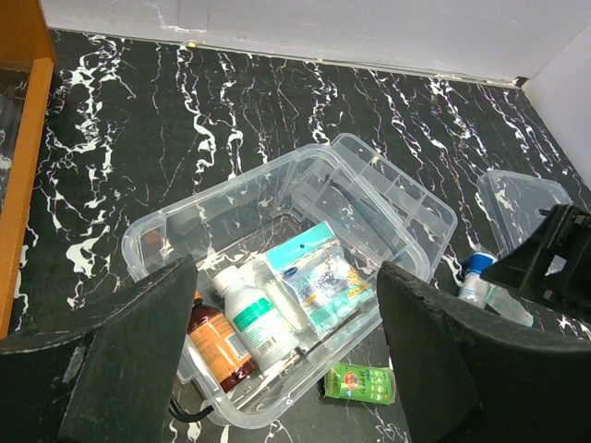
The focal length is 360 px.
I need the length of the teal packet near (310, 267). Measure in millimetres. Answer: 97 millimetres
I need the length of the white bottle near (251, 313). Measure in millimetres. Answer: 98 millimetres
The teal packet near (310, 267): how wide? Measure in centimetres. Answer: 6.9 centimetres
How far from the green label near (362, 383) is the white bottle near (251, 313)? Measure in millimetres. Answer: 128 millimetres
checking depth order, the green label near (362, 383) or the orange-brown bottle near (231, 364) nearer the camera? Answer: the orange-brown bottle
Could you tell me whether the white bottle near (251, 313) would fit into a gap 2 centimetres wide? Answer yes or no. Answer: no
